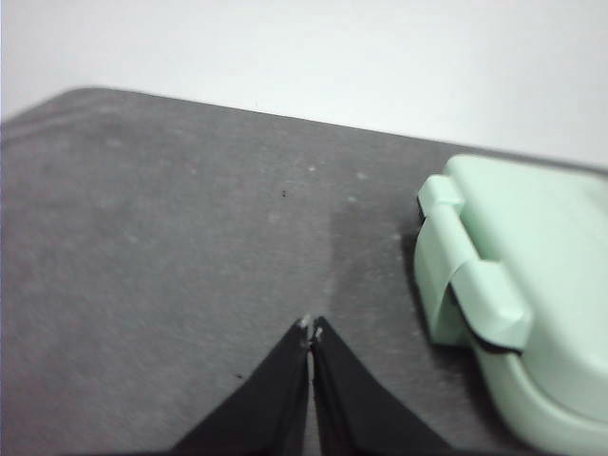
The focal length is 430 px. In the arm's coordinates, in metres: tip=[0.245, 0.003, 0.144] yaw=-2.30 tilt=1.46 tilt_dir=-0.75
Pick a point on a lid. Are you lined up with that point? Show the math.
Lid: at (514, 233)
Where the gripper would land if lowered vertically: below the picture
Gap right in the picture ≈ 0.135 m
Gap up in the picture ≈ 0.151 m
Picture right, in the arm's axes = (cos(yaw), sin(yaw)) = (cos(-2.30), sin(-2.30)) = (-0.666, -0.746)
Picture up, in the arm's axes = (-sin(yaw), cos(yaw)) = (0.746, -0.666)
Move = gap right · picture right + gap up · picture up = 0.135 · (-0.666, -0.746) + 0.151 · (0.746, -0.666) = (0.023, -0.201) m
Target = tip + move = (0.245, 0.003) + (0.023, -0.201) = (0.268, -0.198) m
Length of the move = √(0.023² + (-0.201)²) = 0.202 m
Lined up (within 0.02 m)? 0.202 ≥ 0.02, so no
